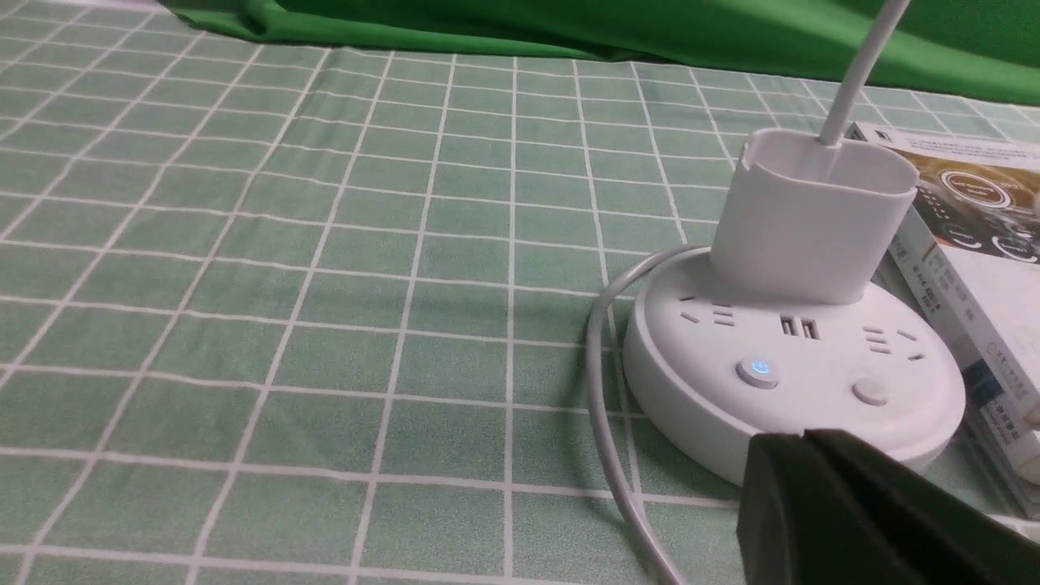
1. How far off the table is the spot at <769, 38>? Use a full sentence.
The spot at <769, 38> is 31 mm above the table.
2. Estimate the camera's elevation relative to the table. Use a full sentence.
The camera is 225 mm above the table.
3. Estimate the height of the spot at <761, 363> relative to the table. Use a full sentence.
The spot at <761, 363> is 36 mm above the table.
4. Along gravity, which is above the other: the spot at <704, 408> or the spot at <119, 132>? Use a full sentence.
Of the spot at <704, 408> and the spot at <119, 132>, the spot at <704, 408> is higher.
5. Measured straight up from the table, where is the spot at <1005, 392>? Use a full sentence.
The spot at <1005, 392> is 31 mm above the table.
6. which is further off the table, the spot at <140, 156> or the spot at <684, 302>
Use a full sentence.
The one that's higher is the spot at <684, 302>.
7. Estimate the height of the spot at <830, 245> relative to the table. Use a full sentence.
Measured up from the table, the spot at <830, 245> is at 63 mm.
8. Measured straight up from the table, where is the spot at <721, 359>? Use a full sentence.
Relative to the table, the height of the spot at <721, 359> is 33 mm.
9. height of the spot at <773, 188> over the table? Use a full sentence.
Relative to the table, the height of the spot at <773, 188> is 84 mm.
